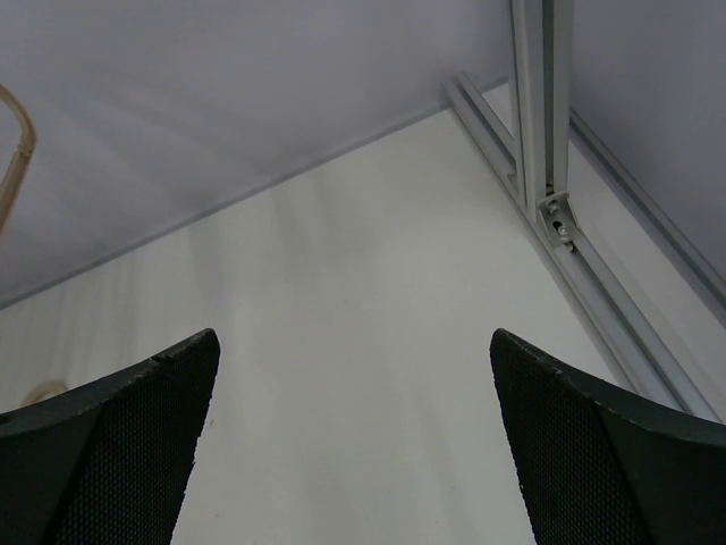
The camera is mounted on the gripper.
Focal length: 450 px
From this vantage point, how far off is the spot at pixel x=592, y=527 in centimetres?
8.4 cm.

Find the distance between the spot at pixel x=656, y=312 and the camera. I need it in centimetres.
44.8 cm.

So how far away from us is the spot at pixel x=512, y=269 in this picture in centimetres?
53.0 cm.

Range to the spot at pixel x=300, y=182 in centimetres?
74.3 cm.

What's the distance from my viewpoint to the spot at pixel x=428, y=199 in centimetres?
63.0 cm.

